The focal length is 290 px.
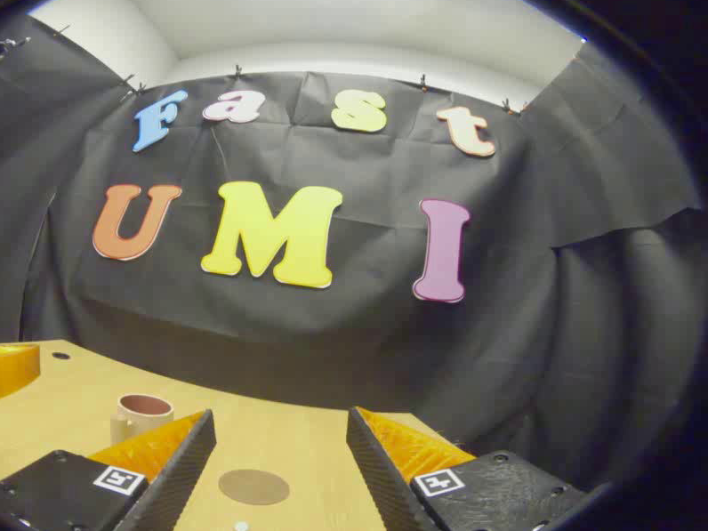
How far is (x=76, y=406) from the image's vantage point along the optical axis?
0.875 feet

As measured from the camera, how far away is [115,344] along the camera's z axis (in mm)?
607

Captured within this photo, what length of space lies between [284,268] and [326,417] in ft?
1.48

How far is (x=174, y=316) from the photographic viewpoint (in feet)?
2.11

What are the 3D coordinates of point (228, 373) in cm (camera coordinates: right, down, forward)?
(-32.2, 32.5, 65.0)

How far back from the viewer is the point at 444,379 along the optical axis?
0.72m

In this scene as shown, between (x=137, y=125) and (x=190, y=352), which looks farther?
(x=137, y=125)

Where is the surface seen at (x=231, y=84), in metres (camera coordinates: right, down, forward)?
(-0.442, -0.888, 0.899)

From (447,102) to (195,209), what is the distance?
3.587 ft

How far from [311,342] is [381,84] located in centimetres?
113.7

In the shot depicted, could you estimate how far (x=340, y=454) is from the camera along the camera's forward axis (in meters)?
0.42

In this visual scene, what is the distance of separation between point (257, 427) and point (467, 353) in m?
0.58

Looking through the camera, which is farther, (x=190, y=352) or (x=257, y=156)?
(x=257, y=156)

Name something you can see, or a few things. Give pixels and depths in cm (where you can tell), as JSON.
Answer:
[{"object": "cup", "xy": [141, 415]}, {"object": "round brown coaster", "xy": [253, 486], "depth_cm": 26.5}]

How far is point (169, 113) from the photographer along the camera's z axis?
828 millimetres

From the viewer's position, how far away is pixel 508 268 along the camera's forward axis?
0.78m

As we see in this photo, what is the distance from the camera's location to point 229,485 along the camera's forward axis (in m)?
0.25
